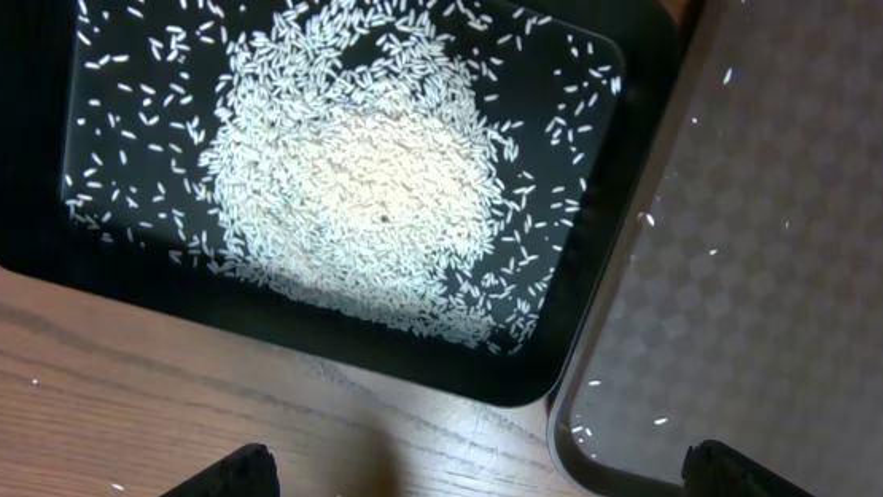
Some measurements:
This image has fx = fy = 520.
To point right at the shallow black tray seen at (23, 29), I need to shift 0.191 meters left and 0.075 meters up.
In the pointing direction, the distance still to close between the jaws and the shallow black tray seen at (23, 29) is 0.171 meters.
